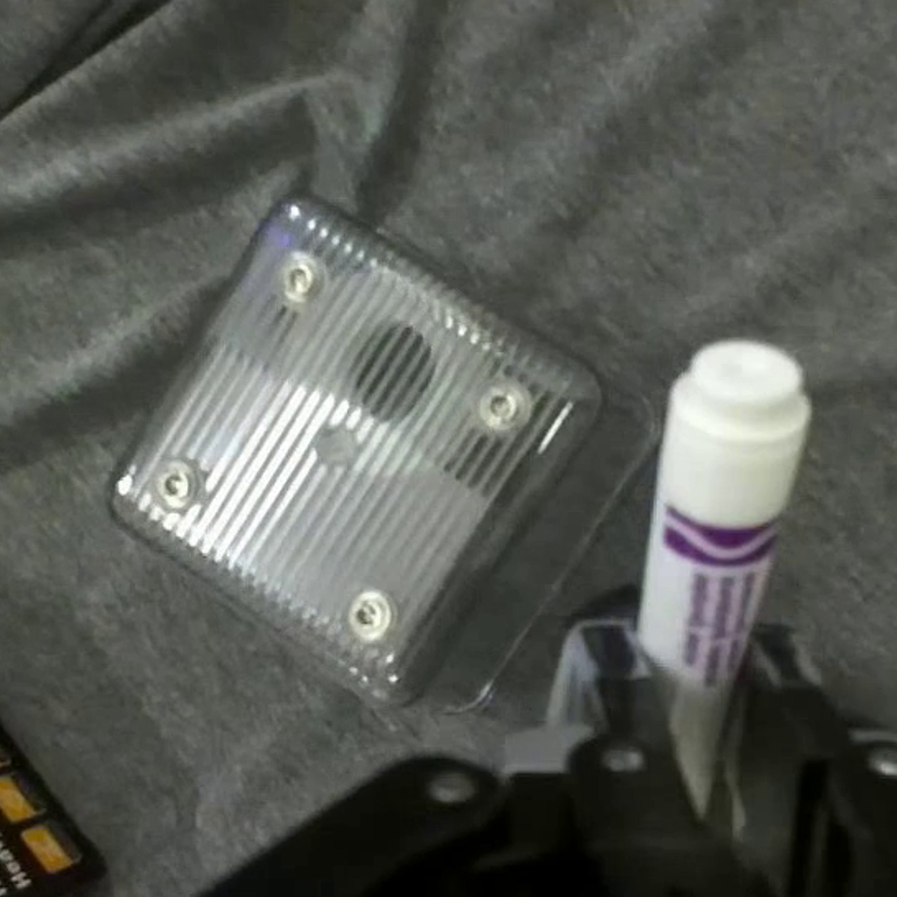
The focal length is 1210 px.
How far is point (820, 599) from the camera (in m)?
0.31
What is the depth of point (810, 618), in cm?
31.5
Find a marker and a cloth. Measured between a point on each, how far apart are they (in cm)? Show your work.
Marker: pixel (738, 400), depth ≈ 12.6 cm
Cloth: pixel (841, 170), depth ≈ 31.2 cm
Gap across the image ≈ 11.0 cm
Depth gap = 31.2 - 12.6 = 18.6 cm
Total distance = √(gap across the image² + depth gap²) = √(11.0² + 18.6²) = 21.6 cm
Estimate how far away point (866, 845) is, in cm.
11.9
